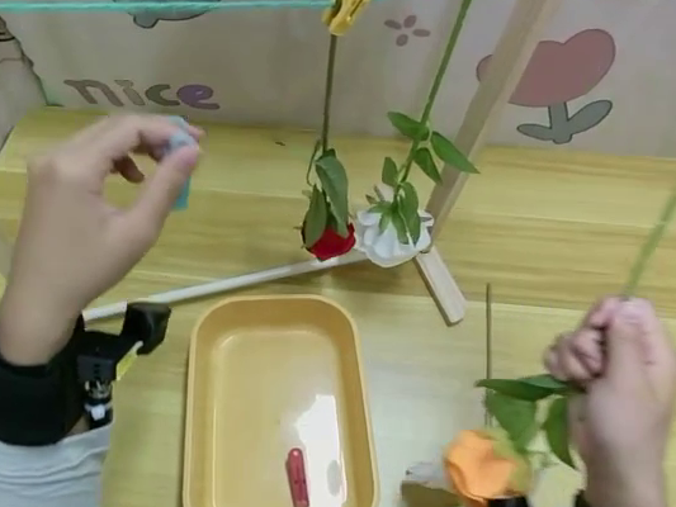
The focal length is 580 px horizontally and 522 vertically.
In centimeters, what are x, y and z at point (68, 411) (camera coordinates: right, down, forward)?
(-14.1, 9.1, 30.4)

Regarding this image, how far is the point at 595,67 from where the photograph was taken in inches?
26.12

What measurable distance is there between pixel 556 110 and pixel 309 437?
0.53 metres

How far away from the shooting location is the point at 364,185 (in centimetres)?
87.5

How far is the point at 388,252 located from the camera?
57.8 centimetres

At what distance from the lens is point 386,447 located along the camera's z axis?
1.933 feet

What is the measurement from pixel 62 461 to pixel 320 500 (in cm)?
29.1

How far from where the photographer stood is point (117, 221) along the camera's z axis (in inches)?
10.59

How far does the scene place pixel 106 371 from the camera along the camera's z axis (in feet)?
1.00

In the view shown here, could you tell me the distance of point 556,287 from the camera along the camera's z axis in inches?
27.35

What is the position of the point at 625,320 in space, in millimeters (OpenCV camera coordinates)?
(172, 44, 366)

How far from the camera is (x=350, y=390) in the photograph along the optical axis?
23.34 inches

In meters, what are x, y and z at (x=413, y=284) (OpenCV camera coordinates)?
(0.087, 0.038, 0.687)

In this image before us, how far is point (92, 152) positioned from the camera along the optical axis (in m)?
0.26
